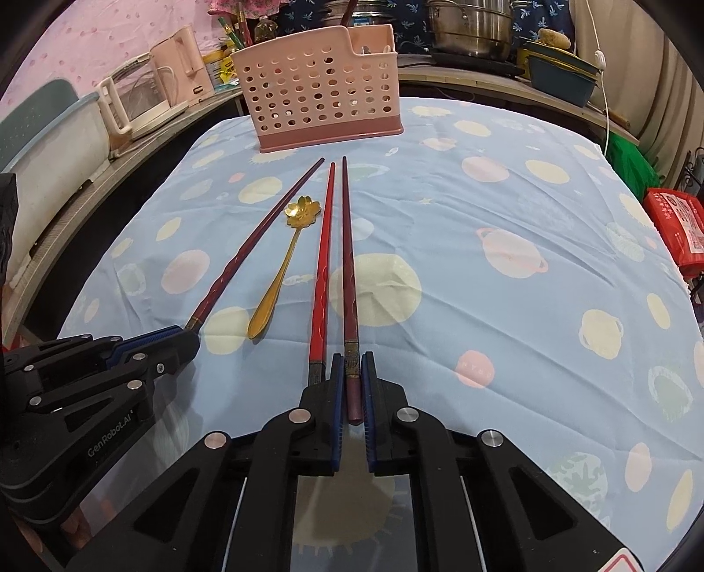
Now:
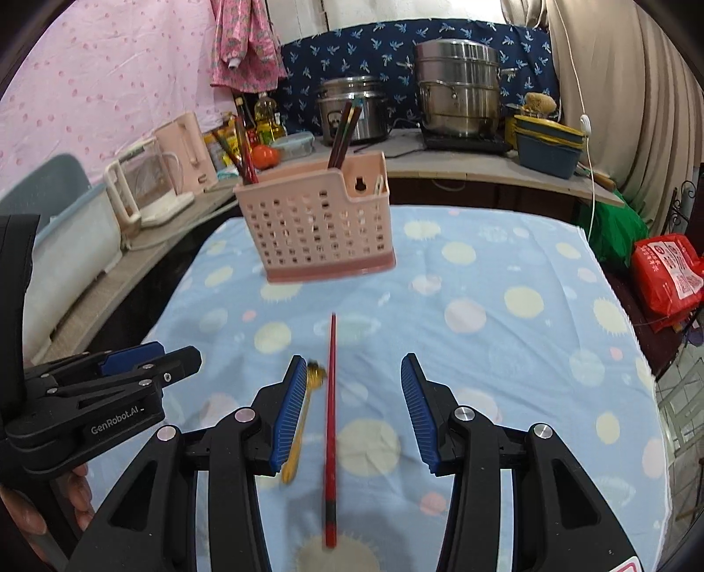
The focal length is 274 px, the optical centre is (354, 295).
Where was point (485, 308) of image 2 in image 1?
[507, 167]
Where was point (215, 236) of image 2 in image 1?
[208, 133]
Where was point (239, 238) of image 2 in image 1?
[233, 130]
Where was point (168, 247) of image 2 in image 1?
[157, 144]
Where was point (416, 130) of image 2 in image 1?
[423, 55]
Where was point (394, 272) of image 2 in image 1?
[402, 135]
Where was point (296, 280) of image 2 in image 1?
[292, 145]
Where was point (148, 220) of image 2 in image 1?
[139, 129]
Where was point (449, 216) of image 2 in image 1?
[460, 106]
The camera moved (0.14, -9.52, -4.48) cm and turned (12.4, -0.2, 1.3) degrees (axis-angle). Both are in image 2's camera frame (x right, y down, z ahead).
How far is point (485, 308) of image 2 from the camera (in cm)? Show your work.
Match in image 1: (507, 167)
Lens distortion: too large to triangulate
Depth by eye ≈ 28.6 cm
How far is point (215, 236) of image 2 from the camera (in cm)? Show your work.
Match in image 1: (208, 133)
Lens distortion: too large to triangulate
Depth by eye ≈ 54.0 cm
